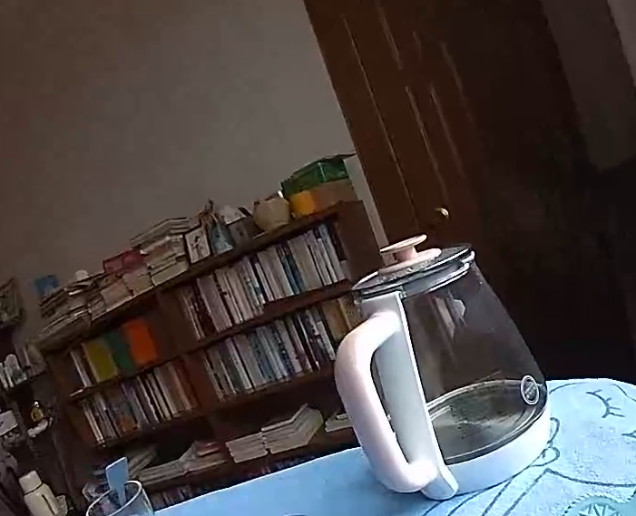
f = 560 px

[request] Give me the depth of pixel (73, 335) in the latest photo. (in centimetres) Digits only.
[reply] 234
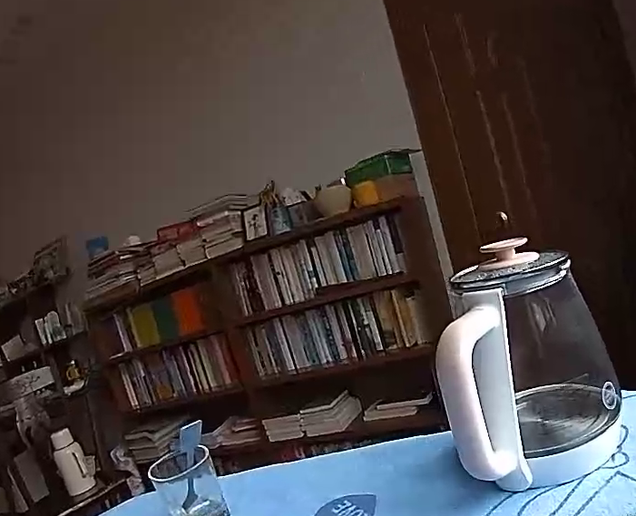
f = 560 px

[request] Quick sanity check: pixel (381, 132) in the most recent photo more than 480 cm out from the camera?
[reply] No.
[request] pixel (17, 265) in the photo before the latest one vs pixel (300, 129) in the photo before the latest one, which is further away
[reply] pixel (17, 265) in the photo before the latest one
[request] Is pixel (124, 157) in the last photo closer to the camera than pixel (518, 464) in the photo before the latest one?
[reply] No.
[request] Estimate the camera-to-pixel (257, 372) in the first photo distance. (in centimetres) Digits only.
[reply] 211
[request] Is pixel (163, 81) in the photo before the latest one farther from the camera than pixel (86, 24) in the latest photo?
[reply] No.
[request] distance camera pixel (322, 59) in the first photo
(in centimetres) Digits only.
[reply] 206
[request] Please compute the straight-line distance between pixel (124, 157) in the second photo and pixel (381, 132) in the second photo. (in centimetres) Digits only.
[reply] 130
